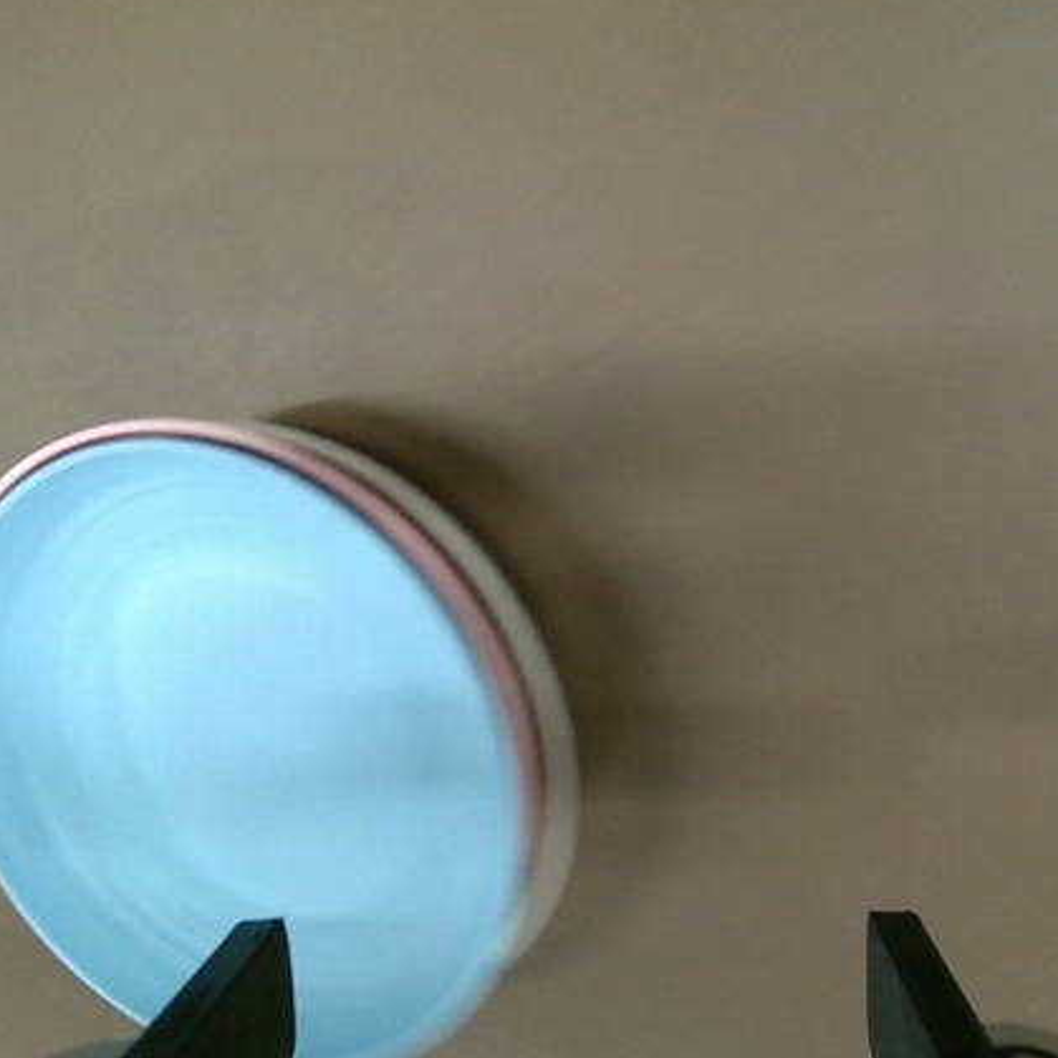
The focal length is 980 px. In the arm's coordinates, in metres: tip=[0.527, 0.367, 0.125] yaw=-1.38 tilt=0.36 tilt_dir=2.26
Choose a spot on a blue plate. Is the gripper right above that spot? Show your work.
Blue plate: pixel (220, 713)
Spot straight below the gripper: (739, 671)
Gap right in the picture ≈ -0.157 m
Gap up in the picture ≈ -0.021 m
Picture right, in the arm's axes = (cos(yaw), sin(yaw)) = (cos(-1.38), sin(-1.38)) = (0.190, -0.982)
Picture up, in the arm's axes = (-sin(yaw), cos(yaw)) = (0.982, 0.190)
Move = gap right · picture right + gap up · picture up = -0.157 · (0.190, -0.982) + (-0.021) · (0.982, 0.190) = (-0.050, 0.150) m
Goal = tip + move = (0.527, 0.367) + (-0.050, 0.150) = (0.477, 0.517) m
Distance to move = √((-0.050)² + 0.150²) = 0.158 m
Lined up (within 0.02 m)? 0.158 ≥ 0.02, so no
